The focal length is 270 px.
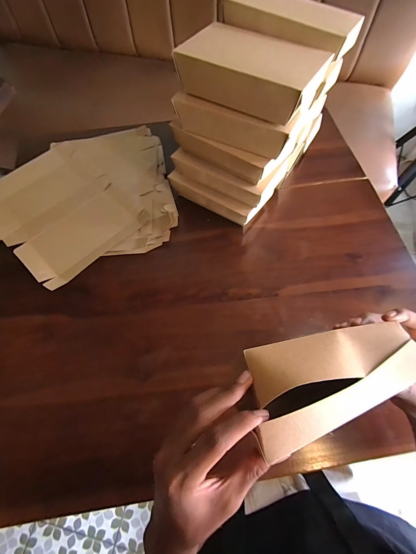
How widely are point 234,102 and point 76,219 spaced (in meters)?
0.377

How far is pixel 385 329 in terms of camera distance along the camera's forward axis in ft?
0.879

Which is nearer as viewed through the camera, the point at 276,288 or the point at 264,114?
the point at 264,114

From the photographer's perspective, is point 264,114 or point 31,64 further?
point 31,64

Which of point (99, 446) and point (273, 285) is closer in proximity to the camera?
point (99, 446)

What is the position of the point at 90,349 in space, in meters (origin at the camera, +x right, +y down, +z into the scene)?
(-0.187, 0.117, 0.431)

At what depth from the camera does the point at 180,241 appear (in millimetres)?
529

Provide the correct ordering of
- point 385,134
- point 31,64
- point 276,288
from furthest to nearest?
point 31,64, point 385,134, point 276,288

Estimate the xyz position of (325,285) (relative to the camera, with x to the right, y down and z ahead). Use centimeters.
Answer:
(21.0, 1.5, 48.3)

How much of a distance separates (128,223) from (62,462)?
0.407m

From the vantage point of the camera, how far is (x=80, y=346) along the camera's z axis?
0.431 m

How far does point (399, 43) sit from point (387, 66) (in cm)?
7.3

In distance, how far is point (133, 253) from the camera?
511 mm

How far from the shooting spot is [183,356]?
437 mm

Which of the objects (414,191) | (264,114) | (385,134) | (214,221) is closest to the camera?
(264,114)

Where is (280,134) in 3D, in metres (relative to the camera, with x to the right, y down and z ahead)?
(0.098, -0.195, 0.366)

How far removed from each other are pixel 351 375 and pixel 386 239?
1.345ft

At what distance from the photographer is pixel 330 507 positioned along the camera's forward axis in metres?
0.354

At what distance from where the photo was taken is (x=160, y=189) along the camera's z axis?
0.582 m

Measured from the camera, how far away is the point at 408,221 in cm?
139.3

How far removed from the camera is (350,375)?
227 mm

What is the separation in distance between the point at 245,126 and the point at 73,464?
539 mm

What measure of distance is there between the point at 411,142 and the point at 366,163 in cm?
72.5
